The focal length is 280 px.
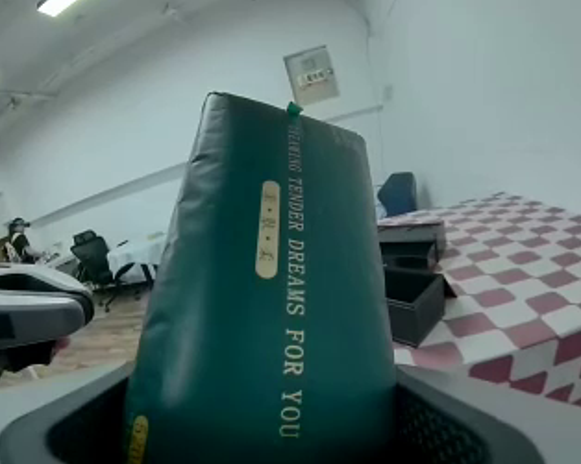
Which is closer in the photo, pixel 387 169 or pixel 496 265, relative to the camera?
pixel 496 265

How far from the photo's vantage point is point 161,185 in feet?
10.74

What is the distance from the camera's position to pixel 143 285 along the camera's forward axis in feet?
12.22

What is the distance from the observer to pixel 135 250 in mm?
2437

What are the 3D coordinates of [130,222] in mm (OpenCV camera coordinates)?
(-2190, -126, 3461)

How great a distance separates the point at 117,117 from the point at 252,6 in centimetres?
212.1

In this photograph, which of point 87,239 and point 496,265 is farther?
point 87,239

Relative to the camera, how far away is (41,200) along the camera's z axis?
11.305 ft

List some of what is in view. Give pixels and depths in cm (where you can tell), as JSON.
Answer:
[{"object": "dark green packet", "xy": [263, 313]}, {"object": "open black container", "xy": [417, 302], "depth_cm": 47.2}]

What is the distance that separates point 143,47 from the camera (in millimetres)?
2728

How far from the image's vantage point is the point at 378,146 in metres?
2.86

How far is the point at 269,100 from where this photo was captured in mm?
2852

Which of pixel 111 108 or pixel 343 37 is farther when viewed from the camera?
pixel 111 108

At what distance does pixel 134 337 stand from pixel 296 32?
351.0 cm

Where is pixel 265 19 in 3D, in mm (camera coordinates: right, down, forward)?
(-220, -2305, 2586)

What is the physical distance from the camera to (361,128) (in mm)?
2830

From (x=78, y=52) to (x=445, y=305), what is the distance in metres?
4.09

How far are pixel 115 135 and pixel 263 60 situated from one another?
2093mm
